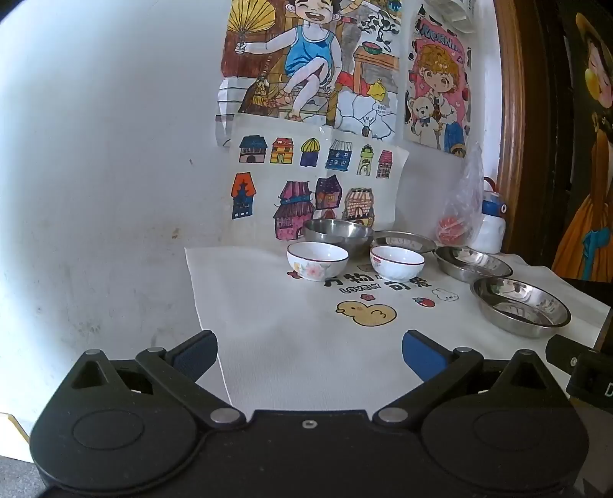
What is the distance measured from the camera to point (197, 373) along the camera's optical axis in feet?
0.356

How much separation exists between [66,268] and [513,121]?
3.618ft

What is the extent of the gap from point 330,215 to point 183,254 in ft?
0.946

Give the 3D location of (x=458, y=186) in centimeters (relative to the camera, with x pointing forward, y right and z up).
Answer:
(62.1, 36.7, 19.1)

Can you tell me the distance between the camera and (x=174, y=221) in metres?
0.442

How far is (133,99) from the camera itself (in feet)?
1.104

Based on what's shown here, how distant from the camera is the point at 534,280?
474 mm

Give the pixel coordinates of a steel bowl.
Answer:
(339,231)

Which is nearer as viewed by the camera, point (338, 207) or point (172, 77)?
point (172, 77)

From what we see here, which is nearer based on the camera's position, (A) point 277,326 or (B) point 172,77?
(A) point 277,326

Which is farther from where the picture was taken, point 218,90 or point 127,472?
point 218,90

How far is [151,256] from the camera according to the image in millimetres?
441

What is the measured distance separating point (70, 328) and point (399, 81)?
0.857 metres

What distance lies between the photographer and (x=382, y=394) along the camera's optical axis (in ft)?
0.660

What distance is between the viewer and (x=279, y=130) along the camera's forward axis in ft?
1.514

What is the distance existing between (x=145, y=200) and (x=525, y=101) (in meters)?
0.951

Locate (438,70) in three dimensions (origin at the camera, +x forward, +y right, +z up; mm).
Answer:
(547, 326, 488)

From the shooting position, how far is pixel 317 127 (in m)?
0.485
